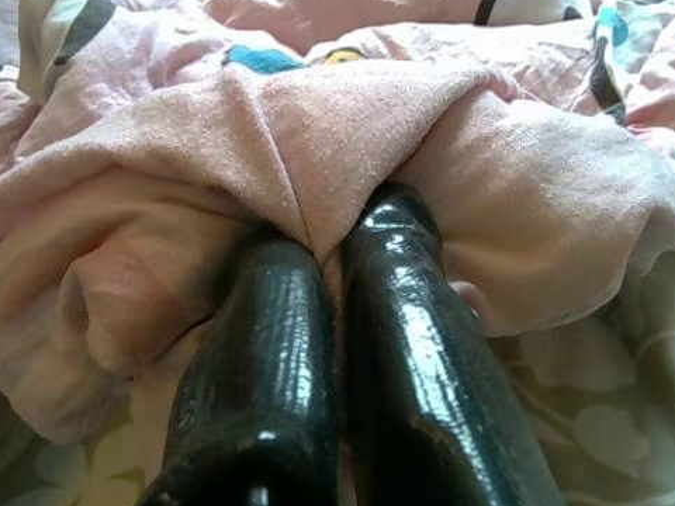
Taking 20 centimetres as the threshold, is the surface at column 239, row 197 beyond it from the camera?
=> No.
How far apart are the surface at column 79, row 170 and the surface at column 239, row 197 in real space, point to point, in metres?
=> 0.034
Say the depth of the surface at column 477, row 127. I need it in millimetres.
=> 109
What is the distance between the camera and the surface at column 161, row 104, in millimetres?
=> 101
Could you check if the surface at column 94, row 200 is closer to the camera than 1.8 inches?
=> No.
